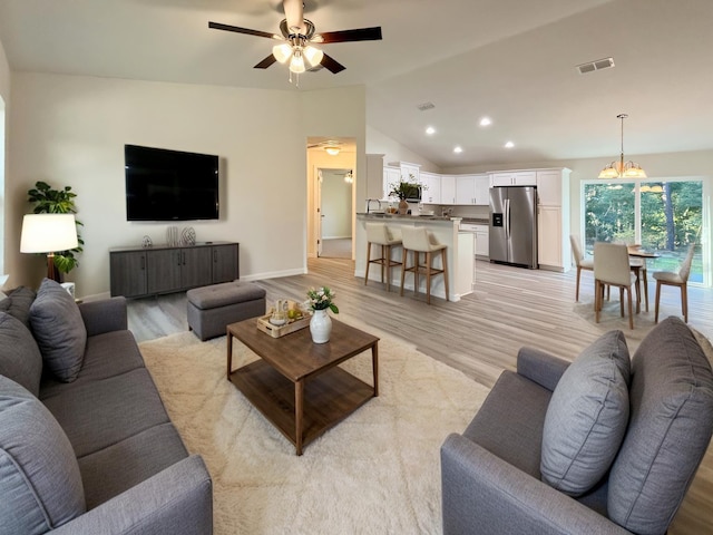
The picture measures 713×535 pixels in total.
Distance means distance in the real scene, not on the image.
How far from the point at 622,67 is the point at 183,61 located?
5427mm

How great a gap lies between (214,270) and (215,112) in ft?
7.97

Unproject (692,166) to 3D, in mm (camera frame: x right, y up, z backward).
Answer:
(5742, 1724, -6062)

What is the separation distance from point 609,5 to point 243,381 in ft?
16.0

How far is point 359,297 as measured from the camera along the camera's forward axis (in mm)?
5012

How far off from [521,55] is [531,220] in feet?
12.2

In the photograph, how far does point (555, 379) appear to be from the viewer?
1685mm

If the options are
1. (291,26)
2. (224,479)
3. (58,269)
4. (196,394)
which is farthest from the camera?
(58,269)

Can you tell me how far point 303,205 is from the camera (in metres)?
6.54

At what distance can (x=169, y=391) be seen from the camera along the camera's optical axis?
242 cm

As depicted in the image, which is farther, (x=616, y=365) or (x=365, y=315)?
(x=365, y=315)

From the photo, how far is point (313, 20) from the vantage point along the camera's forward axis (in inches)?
149

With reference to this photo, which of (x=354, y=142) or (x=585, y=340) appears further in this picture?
(x=354, y=142)

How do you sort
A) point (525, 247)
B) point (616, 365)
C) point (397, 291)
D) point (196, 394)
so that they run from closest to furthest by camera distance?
point (616, 365) → point (196, 394) → point (397, 291) → point (525, 247)

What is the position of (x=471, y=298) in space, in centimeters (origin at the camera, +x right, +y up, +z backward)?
(162, -43, -498)

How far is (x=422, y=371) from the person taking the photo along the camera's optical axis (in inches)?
108

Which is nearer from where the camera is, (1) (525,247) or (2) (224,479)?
(2) (224,479)

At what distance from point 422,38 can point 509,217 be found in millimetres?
4654

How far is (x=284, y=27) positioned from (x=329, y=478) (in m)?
3.62

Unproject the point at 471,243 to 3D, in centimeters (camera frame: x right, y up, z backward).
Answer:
(167, 35, -515)

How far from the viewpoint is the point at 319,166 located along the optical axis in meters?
8.85

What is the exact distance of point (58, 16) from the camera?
326cm

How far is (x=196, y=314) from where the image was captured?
130 inches
